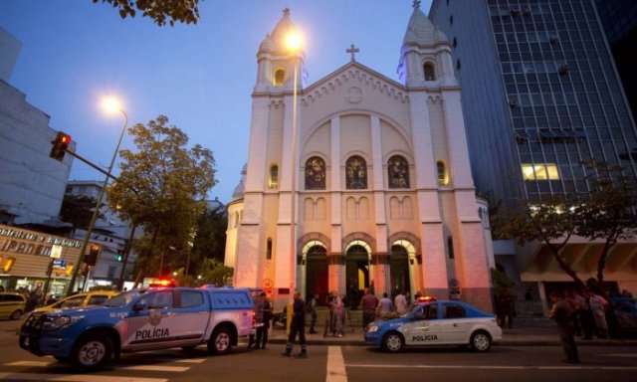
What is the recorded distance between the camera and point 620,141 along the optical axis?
33.8 metres

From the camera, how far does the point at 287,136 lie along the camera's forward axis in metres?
22.7

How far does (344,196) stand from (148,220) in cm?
1169

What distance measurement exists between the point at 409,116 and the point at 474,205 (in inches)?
294

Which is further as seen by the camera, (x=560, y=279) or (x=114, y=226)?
(x=114, y=226)

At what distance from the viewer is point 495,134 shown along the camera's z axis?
3812 centimetres

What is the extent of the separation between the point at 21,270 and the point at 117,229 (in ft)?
97.6

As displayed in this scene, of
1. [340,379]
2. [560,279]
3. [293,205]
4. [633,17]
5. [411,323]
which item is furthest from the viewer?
[633,17]

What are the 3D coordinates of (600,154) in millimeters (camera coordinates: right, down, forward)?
(28952, -3727, 33562)

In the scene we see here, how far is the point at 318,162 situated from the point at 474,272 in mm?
11979

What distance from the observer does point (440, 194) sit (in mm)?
21359

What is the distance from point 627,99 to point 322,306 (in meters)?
42.9

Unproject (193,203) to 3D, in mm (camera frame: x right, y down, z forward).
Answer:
(-7047, 702, 18453)

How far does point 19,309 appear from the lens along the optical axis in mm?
19516

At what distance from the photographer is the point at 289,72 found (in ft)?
82.7

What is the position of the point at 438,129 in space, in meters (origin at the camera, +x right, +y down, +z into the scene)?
(8.39, -4.28, 22.88)

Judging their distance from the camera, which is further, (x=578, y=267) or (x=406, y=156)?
(x=578, y=267)

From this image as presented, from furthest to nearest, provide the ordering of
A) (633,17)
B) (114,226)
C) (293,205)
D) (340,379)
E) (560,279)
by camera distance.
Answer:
1. (114,226)
2. (633,17)
3. (560,279)
4. (293,205)
5. (340,379)

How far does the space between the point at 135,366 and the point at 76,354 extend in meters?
1.19

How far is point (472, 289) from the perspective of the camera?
19031mm

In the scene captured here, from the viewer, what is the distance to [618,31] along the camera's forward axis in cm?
4228

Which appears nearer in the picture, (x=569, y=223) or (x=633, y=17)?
(x=569, y=223)

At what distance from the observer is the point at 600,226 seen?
49.4 feet
